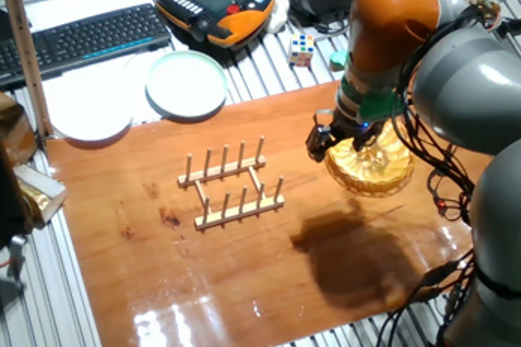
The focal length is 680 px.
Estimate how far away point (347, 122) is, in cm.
119.9
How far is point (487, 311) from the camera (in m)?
0.865
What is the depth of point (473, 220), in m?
0.768
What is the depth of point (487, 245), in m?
0.761
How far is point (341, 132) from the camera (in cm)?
124.9
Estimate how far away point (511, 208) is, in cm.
70.9
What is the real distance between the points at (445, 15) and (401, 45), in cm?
8.0
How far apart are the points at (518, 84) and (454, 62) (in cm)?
8.5
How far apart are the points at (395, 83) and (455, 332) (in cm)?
40.3
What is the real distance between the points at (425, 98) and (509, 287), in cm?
26.4
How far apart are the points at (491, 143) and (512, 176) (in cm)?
14.2
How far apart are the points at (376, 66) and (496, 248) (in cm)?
40.0
